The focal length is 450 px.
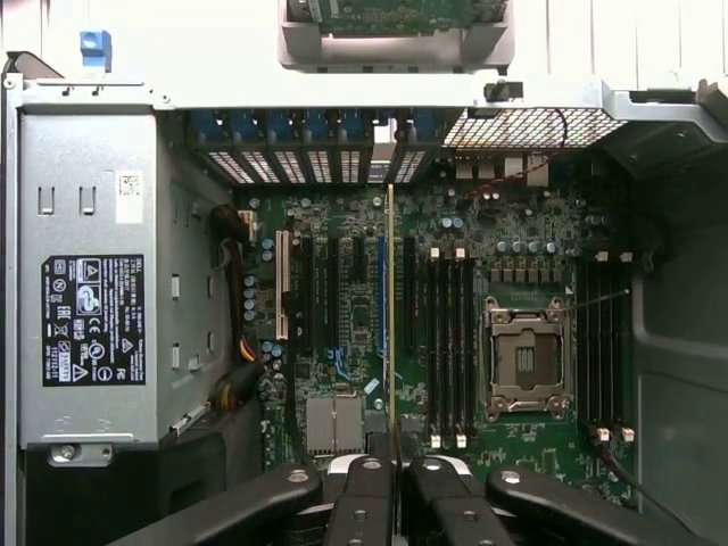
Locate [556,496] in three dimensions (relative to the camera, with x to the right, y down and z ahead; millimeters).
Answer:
(41, 46, 93)

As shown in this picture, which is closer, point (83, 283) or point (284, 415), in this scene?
point (83, 283)

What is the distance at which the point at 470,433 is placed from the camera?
0.36 metres

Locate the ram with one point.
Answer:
(390, 319)

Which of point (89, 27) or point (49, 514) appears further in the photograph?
point (89, 27)

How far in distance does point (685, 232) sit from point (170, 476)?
366 millimetres

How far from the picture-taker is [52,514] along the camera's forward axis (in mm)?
216

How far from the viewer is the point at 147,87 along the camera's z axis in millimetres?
218

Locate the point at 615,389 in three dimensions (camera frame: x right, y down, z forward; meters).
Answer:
(0.210, 0.092, 0.368)

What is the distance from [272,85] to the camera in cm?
21.7

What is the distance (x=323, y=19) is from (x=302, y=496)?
0.35 meters

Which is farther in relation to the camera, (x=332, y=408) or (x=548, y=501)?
(x=332, y=408)

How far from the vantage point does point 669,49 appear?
0.40 meters

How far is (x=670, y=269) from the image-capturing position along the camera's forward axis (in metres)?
0.33

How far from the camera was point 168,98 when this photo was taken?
21.6 centimetres

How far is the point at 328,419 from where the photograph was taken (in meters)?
0.35

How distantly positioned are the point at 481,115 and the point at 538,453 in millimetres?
278

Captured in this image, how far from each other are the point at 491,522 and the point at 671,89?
25.8cm
